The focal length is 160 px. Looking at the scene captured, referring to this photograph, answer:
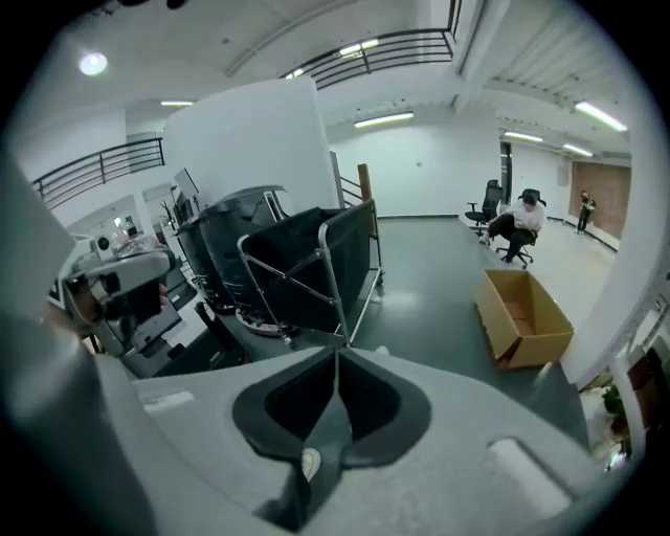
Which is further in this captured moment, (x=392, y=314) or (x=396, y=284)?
(x=396, y=284)

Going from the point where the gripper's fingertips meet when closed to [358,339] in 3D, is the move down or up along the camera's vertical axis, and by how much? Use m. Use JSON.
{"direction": "down", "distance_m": 0.419}

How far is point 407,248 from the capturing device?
2.08 metres

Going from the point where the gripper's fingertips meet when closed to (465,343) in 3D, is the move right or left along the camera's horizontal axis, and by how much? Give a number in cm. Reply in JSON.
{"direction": "right", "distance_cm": 81.0}

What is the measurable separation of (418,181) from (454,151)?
105.3cm

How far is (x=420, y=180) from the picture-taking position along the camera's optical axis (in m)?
3.03

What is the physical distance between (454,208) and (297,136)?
3.55 metres

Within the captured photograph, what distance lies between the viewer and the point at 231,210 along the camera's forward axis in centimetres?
77.2

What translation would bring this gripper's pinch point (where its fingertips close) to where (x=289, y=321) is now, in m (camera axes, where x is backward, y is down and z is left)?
(-0.841, 0.279, 0.290)

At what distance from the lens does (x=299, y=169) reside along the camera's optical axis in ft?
4.06

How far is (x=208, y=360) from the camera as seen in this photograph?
63.3cm

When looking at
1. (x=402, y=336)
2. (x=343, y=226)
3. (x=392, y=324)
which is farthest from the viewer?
(x=392, y=324)

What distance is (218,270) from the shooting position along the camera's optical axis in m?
1.05

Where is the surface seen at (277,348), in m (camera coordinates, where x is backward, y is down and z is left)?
(-1.034, 0.568, 0.422)

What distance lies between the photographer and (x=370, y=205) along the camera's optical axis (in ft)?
3.36

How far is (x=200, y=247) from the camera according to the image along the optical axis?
3.813ft

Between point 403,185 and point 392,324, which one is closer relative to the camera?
point 392,324

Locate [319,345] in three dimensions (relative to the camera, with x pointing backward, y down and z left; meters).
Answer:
(-1.009, 0.521, 0.114)

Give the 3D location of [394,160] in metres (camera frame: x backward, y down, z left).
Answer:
(-3.055, -2.455, -1.300)

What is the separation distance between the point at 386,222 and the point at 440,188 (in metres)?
1.45

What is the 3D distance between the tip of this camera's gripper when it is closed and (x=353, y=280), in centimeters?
77.7

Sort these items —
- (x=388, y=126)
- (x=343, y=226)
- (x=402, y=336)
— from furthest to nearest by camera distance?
(x=388, y=126) → (x=402, y=336) → (x=343, y=226)

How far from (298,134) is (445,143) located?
3.25 m

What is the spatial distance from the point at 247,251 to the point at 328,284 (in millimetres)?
456

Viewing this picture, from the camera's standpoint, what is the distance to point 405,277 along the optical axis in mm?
1508

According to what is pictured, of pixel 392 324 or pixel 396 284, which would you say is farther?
pixel 396 284

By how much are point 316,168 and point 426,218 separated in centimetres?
311.2
